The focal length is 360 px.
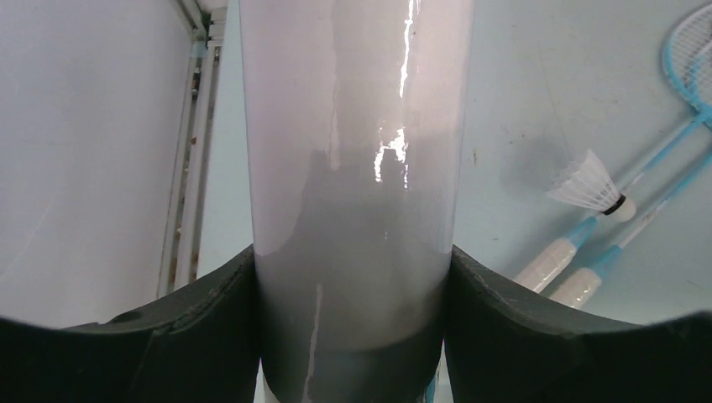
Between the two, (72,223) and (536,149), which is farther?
(536,149)

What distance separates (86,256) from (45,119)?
119 millimetres

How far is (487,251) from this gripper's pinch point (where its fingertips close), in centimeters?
28.3

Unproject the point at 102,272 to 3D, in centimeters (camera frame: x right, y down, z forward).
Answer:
(-23.9, 6.5, 33.5)

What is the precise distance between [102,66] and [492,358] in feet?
1.370

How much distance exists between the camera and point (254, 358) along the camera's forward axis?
0.114m

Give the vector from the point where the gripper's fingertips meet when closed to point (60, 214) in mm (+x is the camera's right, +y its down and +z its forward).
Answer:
(-240, -8, 141)

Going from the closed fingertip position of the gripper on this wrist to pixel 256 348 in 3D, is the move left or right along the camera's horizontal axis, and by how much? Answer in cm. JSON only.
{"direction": "left", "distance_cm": 3.1}

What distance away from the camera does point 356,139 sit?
0.081 metres

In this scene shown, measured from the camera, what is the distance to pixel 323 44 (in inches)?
3.04

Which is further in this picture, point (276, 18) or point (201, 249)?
point (201, 249)

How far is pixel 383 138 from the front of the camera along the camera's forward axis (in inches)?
3.22

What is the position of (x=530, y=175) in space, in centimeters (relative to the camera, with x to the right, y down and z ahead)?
(20.1, -3.1, 41.9)

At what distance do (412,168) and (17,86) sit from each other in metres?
0.319

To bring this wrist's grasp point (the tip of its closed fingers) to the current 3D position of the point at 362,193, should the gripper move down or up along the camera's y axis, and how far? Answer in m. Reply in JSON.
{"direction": "up", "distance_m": 0.020}

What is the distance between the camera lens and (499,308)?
0.079 meters

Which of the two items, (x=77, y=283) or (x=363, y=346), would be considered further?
(x=77, y=283)

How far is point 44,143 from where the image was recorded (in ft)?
0.914

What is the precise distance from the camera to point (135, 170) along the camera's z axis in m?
0.391

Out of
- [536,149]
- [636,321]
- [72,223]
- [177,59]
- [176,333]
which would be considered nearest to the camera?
[176,333]

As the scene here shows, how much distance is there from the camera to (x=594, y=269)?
36.3 cm

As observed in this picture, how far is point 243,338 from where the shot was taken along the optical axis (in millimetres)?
103

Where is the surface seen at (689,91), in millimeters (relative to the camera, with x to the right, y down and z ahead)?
(412, -137, 444)

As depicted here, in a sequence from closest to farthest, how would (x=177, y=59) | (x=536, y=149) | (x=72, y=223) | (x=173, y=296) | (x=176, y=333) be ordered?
(x=176, y=333) → (x=173, y=296) → (x=72, y=223) → (x=536, y=149) → (x=177, y=59)

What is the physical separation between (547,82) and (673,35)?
18.9 centimetres

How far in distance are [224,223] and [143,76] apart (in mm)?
195

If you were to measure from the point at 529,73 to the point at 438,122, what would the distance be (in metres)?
0.456
